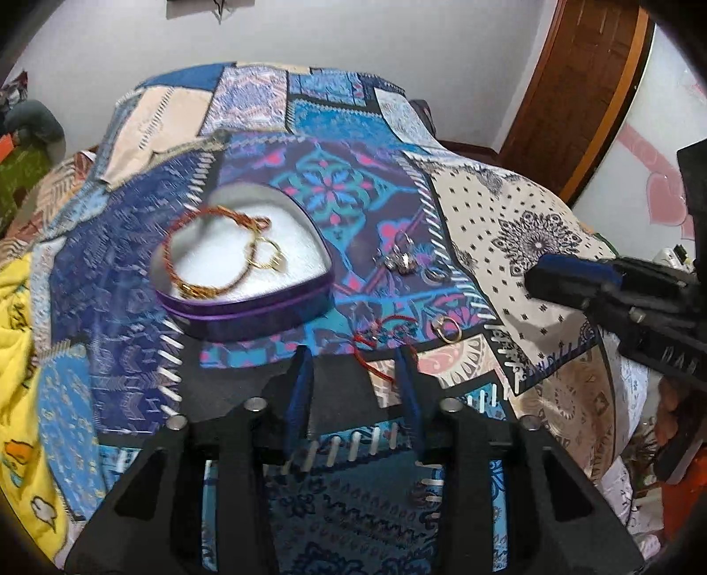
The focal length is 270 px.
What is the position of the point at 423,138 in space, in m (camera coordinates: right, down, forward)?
(0.157, -0.336, 0.546)

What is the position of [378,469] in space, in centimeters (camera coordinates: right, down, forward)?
(1.1, 8.3, 10.2)

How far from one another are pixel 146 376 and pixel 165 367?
0.014m

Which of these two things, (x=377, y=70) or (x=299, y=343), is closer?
(x=299, y=343)

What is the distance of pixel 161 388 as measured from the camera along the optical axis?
107mm

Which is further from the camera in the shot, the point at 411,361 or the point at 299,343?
the point at 299,343

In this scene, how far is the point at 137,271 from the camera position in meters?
0.140

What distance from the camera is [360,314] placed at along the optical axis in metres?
0.160

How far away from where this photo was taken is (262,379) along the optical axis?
122 mm

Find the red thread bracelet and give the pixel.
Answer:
(380, 341)

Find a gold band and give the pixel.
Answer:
(447, 330)

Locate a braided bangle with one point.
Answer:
(208, 252)

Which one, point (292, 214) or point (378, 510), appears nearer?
point (378, 510)

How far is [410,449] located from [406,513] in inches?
1.31

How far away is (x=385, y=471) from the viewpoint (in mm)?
101

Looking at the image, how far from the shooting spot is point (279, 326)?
13.5cm

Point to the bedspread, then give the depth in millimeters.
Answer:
(508,212), 279 millimeters

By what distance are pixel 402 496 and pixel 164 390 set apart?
0.127m

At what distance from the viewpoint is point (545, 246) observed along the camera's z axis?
232mm

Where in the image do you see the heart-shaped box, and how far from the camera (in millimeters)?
[248,310], 119 millimeters

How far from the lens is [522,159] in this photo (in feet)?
5.328

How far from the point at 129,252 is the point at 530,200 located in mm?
405

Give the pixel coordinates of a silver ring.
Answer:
(435, 275)
